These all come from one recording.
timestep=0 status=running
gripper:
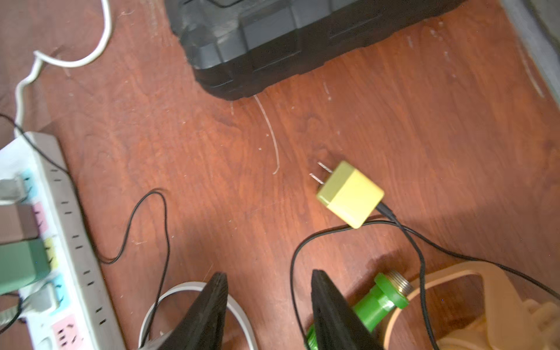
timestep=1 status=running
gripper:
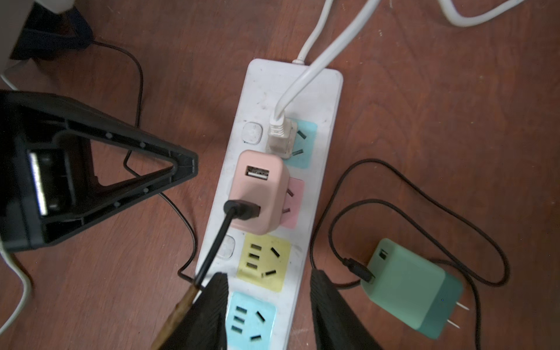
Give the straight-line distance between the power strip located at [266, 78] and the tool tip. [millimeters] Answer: 138
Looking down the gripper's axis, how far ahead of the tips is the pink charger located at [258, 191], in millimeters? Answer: 22
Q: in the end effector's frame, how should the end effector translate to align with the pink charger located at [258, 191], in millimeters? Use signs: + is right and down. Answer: (-9, -36)
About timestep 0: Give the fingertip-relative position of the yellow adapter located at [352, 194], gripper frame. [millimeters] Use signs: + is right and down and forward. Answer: (64, -1, 76)
